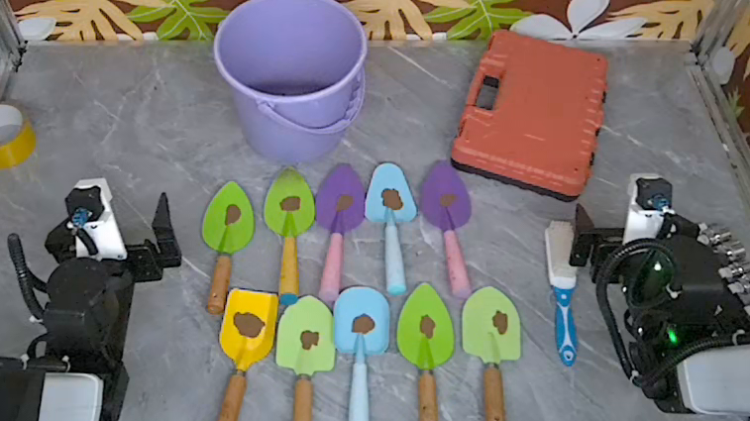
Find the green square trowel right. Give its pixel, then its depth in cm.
(491, 329), 91.8 cm
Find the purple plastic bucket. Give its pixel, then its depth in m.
(299, 92), 0.940 m
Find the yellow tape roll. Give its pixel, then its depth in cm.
(0, 138), 110.8 cm
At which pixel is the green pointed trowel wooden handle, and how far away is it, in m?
(425, 330), 0.912 m
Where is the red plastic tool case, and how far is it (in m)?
(532, 115), 1.059 m
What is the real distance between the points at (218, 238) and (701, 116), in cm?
78.7
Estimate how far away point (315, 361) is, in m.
0.888
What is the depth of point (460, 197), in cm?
103.9
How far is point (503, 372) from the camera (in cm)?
88.2
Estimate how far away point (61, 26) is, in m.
1.245
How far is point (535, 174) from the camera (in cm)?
100.2
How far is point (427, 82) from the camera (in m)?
1.176
